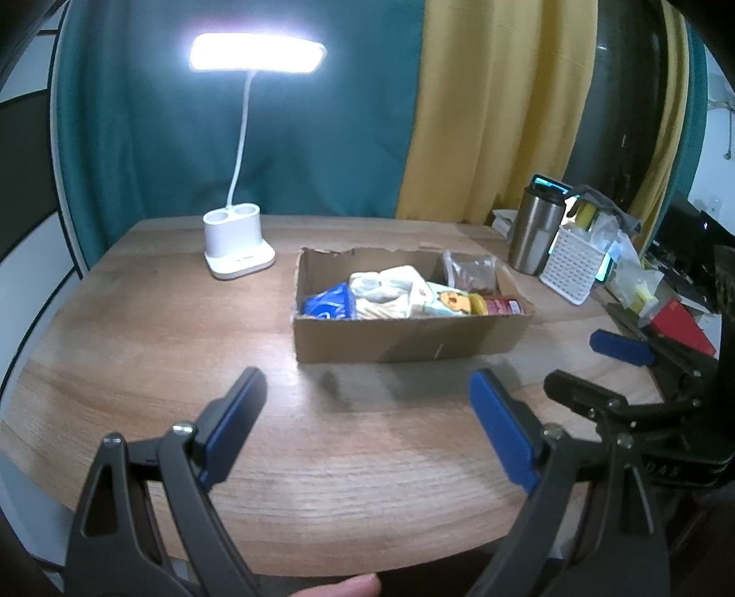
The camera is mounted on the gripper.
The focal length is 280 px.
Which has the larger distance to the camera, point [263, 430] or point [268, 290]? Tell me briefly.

Looks like point [268, 290].

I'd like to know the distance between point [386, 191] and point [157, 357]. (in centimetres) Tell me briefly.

~50.4 centimeters

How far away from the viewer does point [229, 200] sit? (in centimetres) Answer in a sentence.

The depth is 37.0 centimeters.

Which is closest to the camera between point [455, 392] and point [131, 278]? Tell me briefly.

Closer: point [455, 392]

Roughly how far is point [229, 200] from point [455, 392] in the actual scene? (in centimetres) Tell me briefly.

Approximately 39.5 centimeters.

